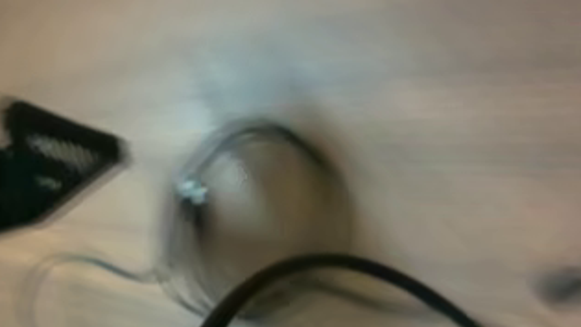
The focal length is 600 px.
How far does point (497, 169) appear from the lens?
324 millimetres

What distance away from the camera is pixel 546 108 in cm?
31.6

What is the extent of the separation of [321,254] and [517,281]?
105 mm

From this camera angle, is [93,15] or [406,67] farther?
[93,15]

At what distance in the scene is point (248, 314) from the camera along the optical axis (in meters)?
0.390

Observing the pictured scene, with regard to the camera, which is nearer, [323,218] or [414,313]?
[414,313]

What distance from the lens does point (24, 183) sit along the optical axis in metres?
0.282

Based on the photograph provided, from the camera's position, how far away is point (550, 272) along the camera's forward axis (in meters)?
0.305

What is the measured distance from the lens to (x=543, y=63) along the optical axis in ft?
1.050

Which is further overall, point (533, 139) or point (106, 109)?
point (106, 109)

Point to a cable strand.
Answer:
(308, 259)

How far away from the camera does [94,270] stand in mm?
474

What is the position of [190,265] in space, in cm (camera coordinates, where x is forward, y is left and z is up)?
(42.1, 7.1, -7.2)

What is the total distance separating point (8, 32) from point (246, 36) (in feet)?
1.036

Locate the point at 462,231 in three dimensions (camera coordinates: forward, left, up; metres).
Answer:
(0.328, -0.085, -0.036)

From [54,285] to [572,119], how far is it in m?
0.407

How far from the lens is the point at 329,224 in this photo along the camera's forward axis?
0.368 metres

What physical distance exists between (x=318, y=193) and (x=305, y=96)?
6.1cm
